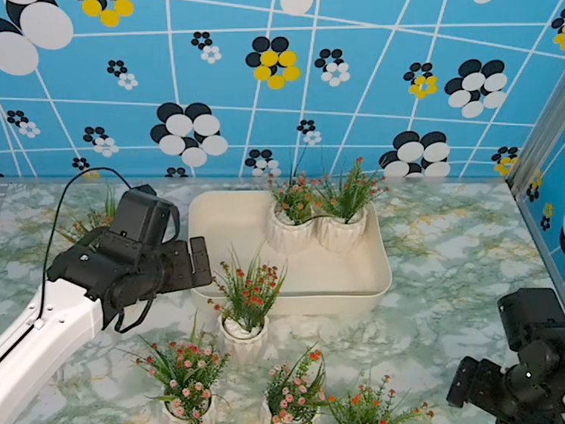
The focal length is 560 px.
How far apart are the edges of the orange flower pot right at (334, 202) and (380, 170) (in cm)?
10.6
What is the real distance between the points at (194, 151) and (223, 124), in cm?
9.4
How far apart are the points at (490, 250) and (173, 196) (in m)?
0.657
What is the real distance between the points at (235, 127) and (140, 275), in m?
0.638
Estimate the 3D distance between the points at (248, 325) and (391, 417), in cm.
26.3
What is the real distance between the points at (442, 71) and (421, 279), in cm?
40.0
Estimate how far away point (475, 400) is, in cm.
70.1
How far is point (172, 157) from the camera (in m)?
1.214
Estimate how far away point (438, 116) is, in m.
1.135
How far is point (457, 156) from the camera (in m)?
1.224
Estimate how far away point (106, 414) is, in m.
0.906
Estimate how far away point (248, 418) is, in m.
0.899
